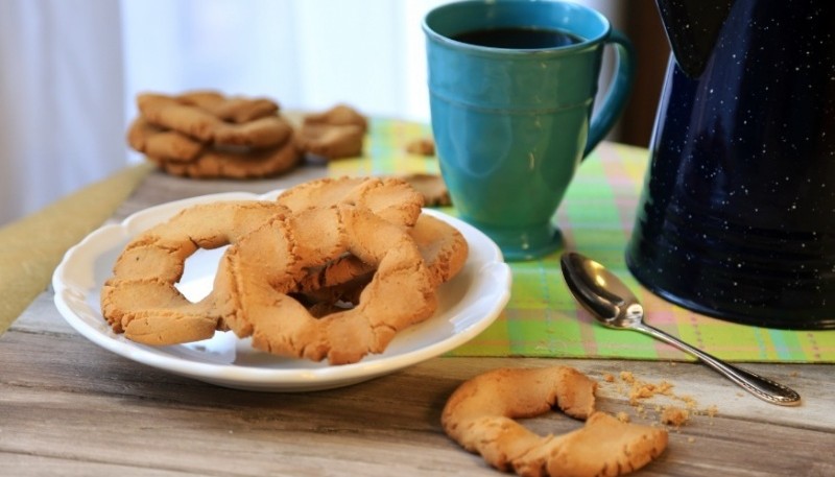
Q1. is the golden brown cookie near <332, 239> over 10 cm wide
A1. No.

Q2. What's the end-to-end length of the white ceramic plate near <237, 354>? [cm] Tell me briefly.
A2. It's about 18.0 cm long.

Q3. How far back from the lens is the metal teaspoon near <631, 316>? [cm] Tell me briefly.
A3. Close to 70.4 cm.

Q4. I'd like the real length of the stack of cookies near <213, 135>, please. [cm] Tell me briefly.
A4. Maybe 9.3 cm.

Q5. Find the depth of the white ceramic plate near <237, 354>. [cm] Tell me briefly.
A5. The white ceramic plate near <237, 354> sits about 64.8 cm away.

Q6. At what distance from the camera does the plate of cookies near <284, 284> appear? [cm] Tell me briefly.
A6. Somewhere near 63.3 cm.

